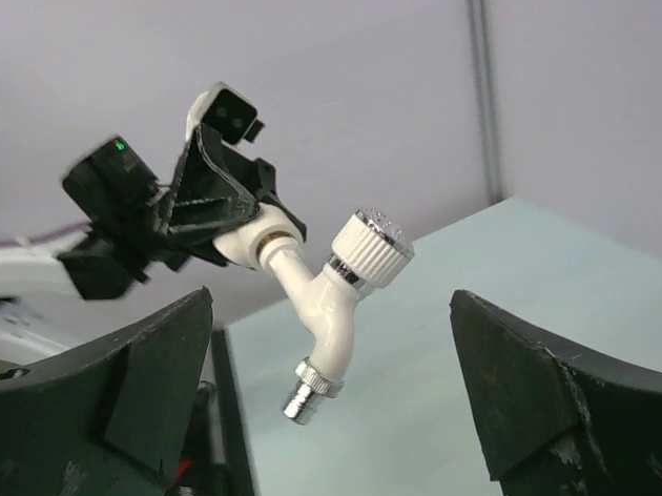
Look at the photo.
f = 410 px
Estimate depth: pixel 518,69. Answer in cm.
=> 77.3 cm
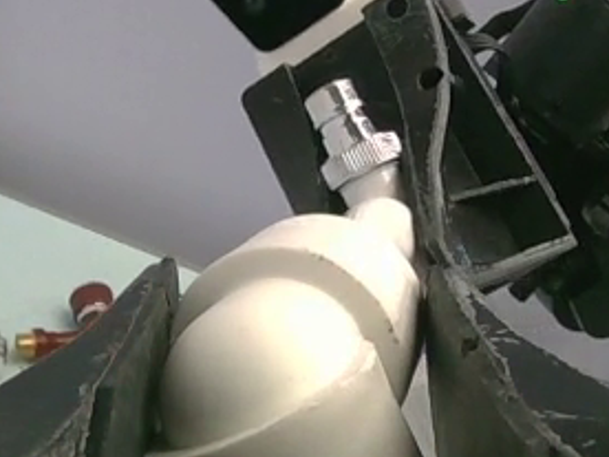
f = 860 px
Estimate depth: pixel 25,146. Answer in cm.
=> 98.0 cm
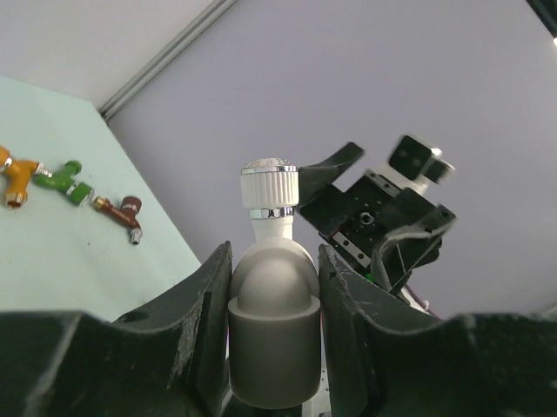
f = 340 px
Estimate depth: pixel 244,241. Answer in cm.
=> 87.6 cm
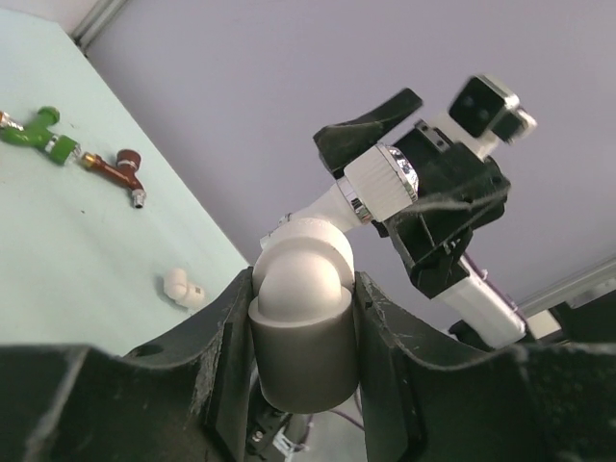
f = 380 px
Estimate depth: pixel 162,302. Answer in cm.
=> 56.0 cm
